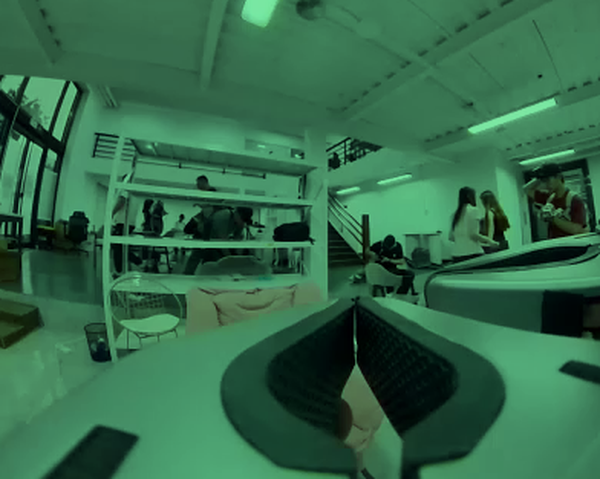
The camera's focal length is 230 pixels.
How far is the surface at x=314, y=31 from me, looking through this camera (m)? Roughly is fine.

About 1.6 meters.

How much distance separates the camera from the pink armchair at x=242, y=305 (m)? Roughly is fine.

About 1.1 meters.

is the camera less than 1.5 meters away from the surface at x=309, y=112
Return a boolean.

False

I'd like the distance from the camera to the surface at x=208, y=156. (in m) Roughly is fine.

About 2.3 meters.

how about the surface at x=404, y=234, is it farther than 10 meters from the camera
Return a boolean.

False

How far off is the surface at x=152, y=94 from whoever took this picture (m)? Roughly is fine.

About 2.4 meters.

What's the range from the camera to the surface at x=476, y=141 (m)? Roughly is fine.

About 3.5 meters.

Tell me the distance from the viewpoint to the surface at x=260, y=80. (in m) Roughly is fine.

About 2.5 meters.

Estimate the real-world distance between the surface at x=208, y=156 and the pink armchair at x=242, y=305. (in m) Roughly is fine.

About 1.7 meters.

